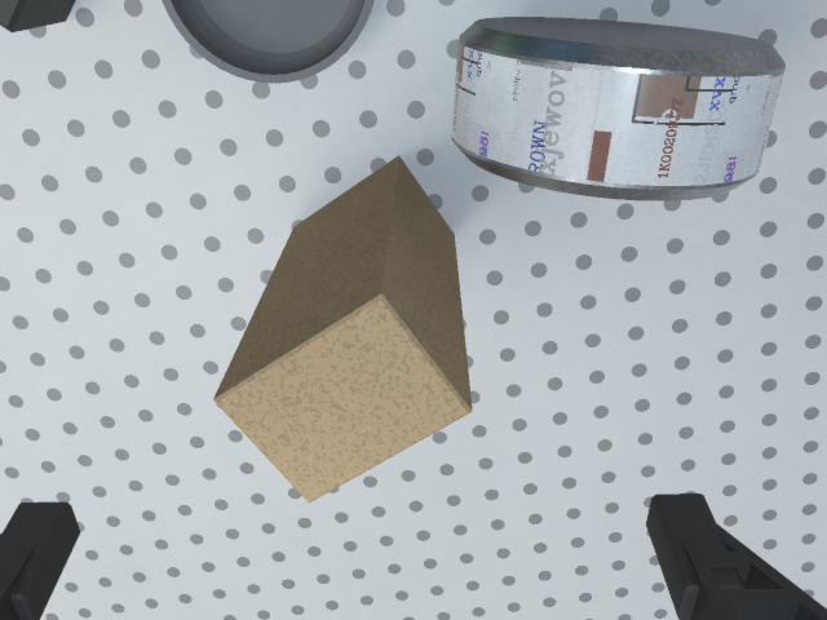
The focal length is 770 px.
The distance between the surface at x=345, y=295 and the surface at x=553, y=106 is 0.065 metres.
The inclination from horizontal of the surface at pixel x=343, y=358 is 0°.
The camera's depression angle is 65°.
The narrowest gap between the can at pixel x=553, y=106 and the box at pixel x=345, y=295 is 0.022 metres.
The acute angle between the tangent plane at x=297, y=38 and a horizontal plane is 0°.
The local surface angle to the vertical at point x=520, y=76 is 49°.
